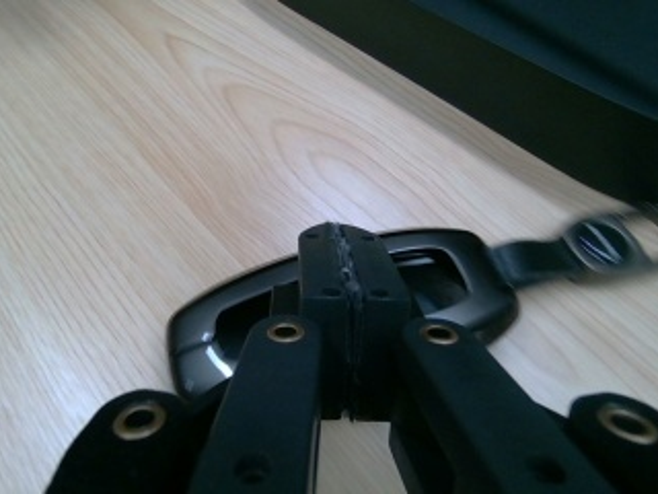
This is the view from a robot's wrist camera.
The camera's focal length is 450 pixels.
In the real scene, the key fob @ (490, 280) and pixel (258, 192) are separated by 8 cm, point to point.
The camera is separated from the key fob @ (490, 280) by 10 cm.
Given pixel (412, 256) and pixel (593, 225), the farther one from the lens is pixel (593, 225).
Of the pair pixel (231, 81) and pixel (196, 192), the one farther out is pixel (231, 81).
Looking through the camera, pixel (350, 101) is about 17 cm away.
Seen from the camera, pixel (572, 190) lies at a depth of 15 cm.
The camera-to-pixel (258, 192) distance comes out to 15 cm.
